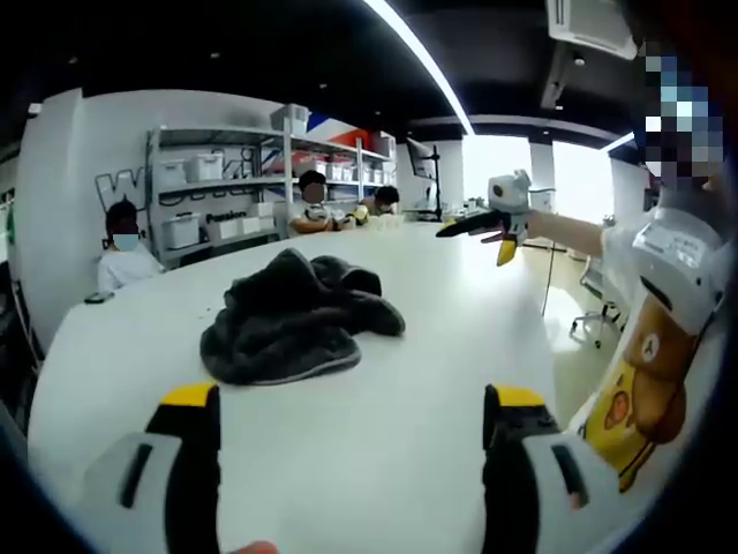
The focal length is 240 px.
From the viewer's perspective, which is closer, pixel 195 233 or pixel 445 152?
pixel 195 233

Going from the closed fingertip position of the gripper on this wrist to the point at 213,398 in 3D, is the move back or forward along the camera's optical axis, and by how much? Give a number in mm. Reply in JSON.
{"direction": "back", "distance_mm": 39}

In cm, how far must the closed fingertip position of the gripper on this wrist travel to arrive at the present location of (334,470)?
10.6

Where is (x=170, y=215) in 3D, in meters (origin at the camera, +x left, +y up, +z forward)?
(1.882, 0.606, 1.765)

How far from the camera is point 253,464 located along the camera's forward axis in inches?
5.59

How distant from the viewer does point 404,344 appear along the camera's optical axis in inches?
12.72

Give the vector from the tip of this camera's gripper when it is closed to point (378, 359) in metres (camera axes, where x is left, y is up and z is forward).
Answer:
(-0.023, -0.053, 0.170)

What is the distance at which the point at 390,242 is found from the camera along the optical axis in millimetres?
1096

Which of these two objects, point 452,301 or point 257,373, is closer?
point 257,373

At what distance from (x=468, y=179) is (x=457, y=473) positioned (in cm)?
619.0

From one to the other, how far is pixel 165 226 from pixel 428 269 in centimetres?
212.9

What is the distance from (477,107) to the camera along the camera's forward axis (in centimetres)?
379.7

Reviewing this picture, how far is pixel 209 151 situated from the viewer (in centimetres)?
201.6

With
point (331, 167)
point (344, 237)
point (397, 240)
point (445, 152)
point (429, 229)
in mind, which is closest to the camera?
point (397, 240)

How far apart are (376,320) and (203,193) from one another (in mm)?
2514

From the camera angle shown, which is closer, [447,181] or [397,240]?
[397,240]

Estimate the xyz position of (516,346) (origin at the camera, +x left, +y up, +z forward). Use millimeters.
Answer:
(-218, -99, 286)

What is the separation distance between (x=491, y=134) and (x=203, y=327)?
22.095ft

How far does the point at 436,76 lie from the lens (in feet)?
7.68

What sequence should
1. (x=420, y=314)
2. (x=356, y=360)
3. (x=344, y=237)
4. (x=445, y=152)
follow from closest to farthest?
(x=356, y=360) → (x=420, y=314) → (x=344, y=237) → (x=445, y=152)

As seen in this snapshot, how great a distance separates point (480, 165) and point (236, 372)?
20.768 ft

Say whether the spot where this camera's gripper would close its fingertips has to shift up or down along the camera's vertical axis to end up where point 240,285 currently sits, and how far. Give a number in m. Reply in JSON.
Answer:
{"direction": "up", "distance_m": 0.038}

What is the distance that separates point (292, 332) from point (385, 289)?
0.27 meters

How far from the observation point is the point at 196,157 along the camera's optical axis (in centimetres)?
152.5

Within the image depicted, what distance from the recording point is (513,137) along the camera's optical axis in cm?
452.4

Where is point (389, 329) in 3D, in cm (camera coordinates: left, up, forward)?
(-3.8, -7.6, 35.0)

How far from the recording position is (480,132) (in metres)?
4.85
